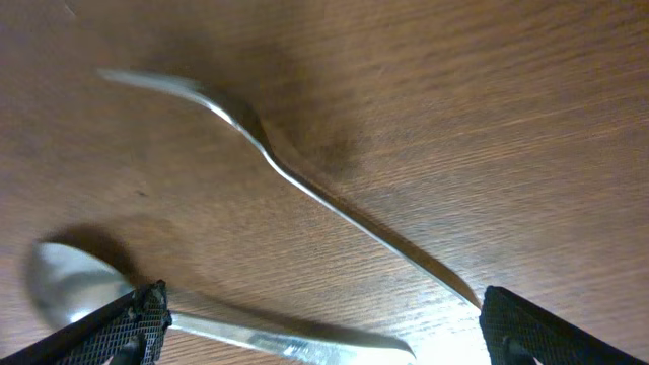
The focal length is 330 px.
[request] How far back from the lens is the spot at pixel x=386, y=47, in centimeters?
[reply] About 15 centimeters from the camera.
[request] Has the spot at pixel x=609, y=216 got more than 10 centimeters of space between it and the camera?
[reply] Yes
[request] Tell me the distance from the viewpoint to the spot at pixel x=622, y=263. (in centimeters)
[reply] Somewhere near 16 centimeters.
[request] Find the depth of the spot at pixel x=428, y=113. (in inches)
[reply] Roughly 6 inches.
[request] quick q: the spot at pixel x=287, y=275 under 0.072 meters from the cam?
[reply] No
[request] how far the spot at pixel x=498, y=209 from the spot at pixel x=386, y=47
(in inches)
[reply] Best guess: 4 inches.
